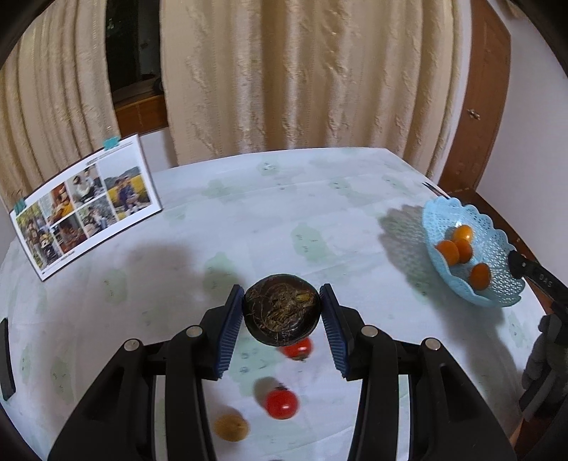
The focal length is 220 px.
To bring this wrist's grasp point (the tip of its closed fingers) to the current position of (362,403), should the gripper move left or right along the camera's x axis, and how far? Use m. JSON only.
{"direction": "right", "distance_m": 0.024}

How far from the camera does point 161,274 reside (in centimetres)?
24.4

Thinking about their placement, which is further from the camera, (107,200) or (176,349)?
(107,200)

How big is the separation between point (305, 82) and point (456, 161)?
1.411 metres

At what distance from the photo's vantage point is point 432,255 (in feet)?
0.739

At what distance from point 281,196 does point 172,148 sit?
0.495m

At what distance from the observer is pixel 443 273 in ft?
0.676

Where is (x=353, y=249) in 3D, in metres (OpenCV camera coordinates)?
(0.095, 0.021, 0.280)

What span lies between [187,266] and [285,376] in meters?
0.173

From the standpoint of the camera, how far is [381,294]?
229 mm

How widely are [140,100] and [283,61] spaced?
0.443 meters

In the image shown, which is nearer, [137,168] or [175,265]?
[175,265]

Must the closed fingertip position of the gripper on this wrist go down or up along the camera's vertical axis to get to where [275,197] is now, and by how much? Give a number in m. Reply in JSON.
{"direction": "up", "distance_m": 0.095}

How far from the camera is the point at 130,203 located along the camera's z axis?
11.57 inches

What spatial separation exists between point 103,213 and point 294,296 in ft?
1.126

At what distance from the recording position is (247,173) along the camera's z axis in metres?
0.414

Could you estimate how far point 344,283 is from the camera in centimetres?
24.2

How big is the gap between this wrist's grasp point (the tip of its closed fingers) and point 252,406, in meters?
0.120

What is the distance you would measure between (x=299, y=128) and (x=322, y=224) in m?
0.530

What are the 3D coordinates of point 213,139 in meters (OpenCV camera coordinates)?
(-0.211, -0.290, 0.603)

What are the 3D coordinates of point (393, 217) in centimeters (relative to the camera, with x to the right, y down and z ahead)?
(18.6, -2.8, 33.3)

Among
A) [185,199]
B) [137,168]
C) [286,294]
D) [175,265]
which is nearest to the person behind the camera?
[286,294]

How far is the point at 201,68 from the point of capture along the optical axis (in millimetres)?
443

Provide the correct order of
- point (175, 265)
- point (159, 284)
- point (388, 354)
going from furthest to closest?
point (175, 265)
point (159, 284)
point (388, 354)

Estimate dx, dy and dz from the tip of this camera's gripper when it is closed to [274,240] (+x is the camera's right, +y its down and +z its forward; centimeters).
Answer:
(-1.0, -2.6, 16.0)

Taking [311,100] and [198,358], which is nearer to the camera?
[198,358]

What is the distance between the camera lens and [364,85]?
0.633 meters
